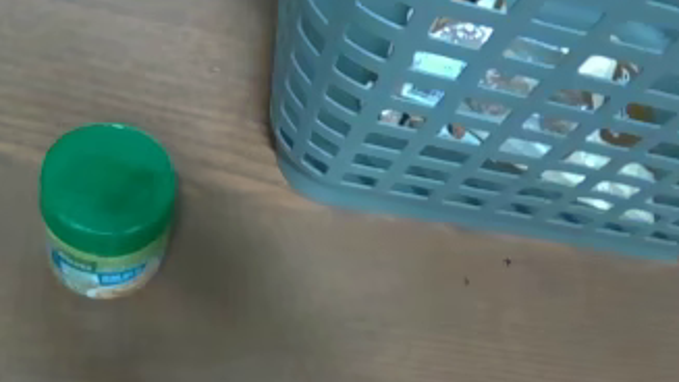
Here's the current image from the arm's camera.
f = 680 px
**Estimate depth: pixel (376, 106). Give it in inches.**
13.6

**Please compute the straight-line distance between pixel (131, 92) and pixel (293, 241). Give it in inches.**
6.0

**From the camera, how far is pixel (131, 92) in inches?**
17.9

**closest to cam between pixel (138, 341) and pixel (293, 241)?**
pixel (138, 341)

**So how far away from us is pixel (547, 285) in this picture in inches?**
18.8

